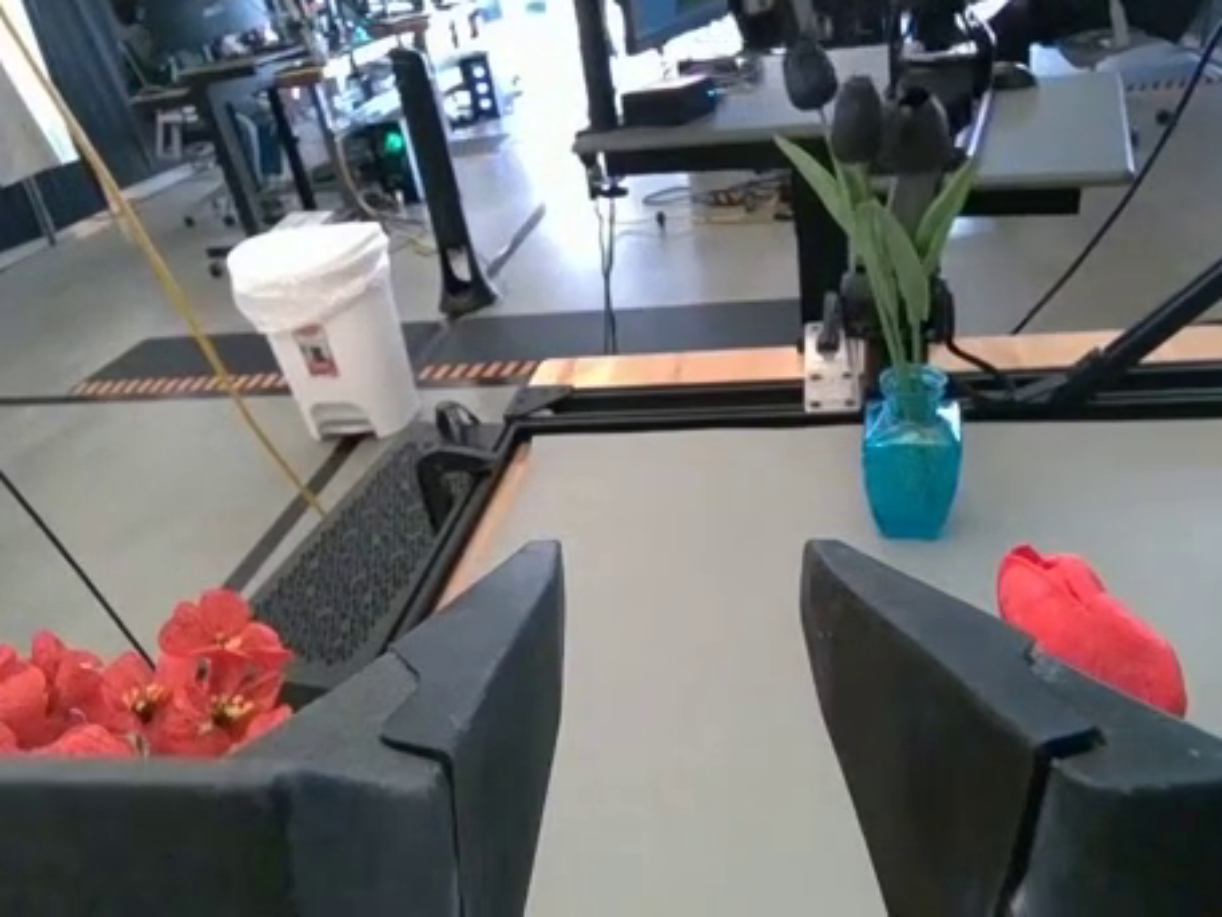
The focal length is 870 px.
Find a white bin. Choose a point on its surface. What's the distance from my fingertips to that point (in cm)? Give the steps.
Where the fingertips would meet: at (686, 595), depth ≈ 11.0 cm
White bin: at (311, 274), depth ≈ 232.6 cm
Ahead = object depth − fingertip depth = 232.6 − 11.0 = 221.6 cm
Right of the fingertips ≈ -80.3 cm
Down from the fingertips ≈ -47.8 cm
Straight-line distance = √(ahead² + right² + down²) = √(221.6² + (-80.3)² + (-47.8)²) = 240.5 cm
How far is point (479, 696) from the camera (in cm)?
6.6
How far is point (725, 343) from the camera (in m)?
2.819
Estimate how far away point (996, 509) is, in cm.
66.2
